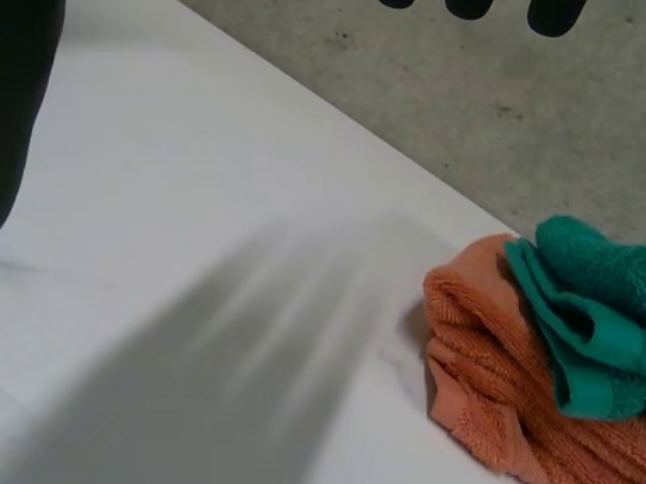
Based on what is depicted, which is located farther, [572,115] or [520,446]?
[572,115]

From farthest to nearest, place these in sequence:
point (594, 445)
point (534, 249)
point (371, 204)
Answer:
point (371, 204) → point (534, 249) → point (594, 445)

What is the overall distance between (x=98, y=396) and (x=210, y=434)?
0.04 meters

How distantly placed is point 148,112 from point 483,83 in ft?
1.27

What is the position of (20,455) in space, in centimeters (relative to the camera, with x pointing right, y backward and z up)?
(-9.6, -17.4, -6.8)

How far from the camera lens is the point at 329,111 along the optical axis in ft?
2.11

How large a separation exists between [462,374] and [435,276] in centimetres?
5.5

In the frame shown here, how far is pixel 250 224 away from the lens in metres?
0.35

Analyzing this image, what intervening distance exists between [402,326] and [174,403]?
0.17 m

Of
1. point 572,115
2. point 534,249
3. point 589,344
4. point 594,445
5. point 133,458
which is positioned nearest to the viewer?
point 133,458

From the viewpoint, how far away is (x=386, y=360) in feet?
1.04

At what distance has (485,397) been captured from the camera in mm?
300

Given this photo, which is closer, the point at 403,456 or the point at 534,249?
the point at 403,456

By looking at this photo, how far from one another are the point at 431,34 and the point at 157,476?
1.802 ft

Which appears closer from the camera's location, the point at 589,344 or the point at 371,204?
the point at 589,344

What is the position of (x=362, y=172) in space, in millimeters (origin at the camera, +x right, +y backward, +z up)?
(38, -534, 68)

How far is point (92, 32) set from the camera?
446 mm

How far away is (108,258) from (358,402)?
0.14 metres

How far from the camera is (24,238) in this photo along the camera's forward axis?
0.24 m

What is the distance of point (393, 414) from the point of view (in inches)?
11.25

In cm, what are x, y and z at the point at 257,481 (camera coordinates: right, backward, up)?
(-2.5, -21.4, -9.1)

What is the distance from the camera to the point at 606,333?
23.3 centimetres

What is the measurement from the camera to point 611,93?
0.58 meters
